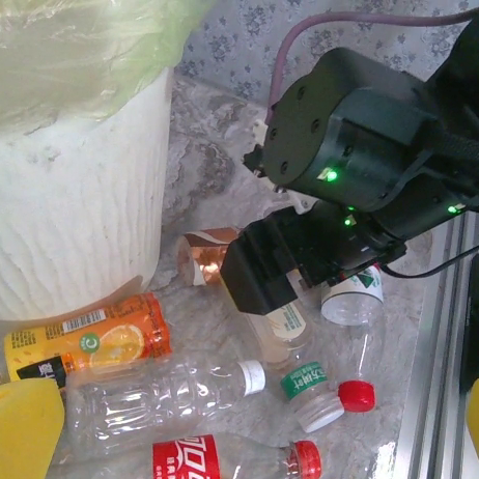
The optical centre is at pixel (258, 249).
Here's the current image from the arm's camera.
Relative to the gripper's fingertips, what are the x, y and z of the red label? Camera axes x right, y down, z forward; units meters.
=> -0.050, 0.118, 0.184
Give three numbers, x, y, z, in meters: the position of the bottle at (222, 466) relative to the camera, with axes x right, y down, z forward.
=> -0.025, 0.154, 0.287
